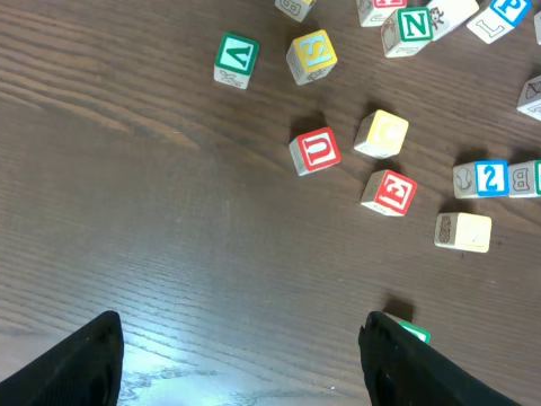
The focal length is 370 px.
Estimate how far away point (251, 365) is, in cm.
31.3
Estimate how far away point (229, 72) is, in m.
0.296
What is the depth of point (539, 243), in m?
0.338
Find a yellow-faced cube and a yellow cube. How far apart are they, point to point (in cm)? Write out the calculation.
Yellow-faced cube: pixel (310, 55), depth ≈ 29.8 cm
Yellow cube: pixel (463, 230), depth ≈ 30.2 cm
Difference in the image plane ≈ 19.2 cm
Depth difference = 30.2 - 29.8 = 0.4 cm
Straight-line distance = √(difference in the image plane² + depth difference²) = √(19.2² + 0.4²) = 19.2 cm
